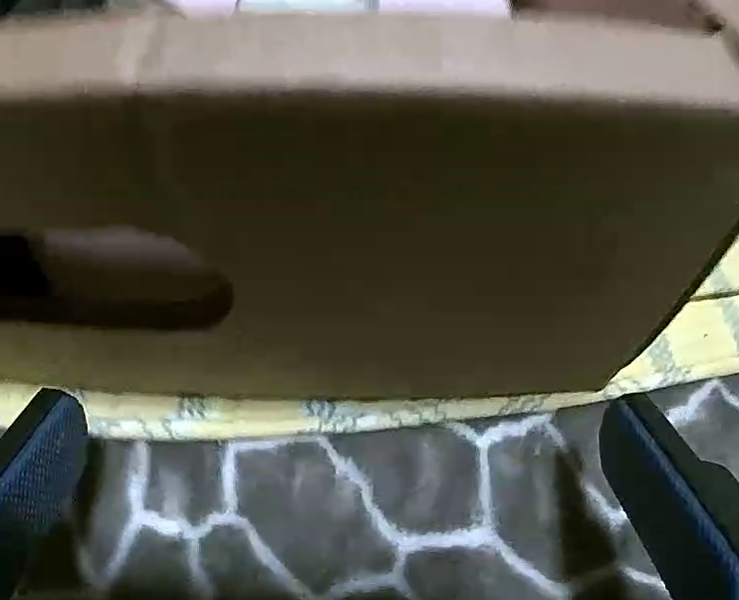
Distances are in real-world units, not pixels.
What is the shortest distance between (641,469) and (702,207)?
46mm

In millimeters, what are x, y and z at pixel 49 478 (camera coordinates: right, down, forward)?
(-55, 33, 94)

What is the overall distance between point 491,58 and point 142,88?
0.125 feet

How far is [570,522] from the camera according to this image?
12.5 cm

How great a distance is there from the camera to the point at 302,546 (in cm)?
11.7

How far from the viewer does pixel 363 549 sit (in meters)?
0.12

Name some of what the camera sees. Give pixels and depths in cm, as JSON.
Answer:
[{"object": "cardboard box", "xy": [248, 197], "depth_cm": 7.4}]

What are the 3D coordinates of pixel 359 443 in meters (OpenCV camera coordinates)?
(-0.002, 0.031, 0.131)

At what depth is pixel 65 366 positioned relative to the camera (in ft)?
0.38

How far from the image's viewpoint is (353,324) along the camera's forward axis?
103mm

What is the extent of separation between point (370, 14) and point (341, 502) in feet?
0.31

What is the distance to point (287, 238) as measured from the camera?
81 millimetres

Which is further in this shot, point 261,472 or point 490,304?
point 261,472

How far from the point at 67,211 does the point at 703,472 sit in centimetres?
10.2

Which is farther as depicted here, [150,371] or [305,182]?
[150,371]

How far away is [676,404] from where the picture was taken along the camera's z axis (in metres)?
0.14

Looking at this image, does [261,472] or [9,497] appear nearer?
[9,497]

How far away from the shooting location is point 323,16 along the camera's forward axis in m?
0.06
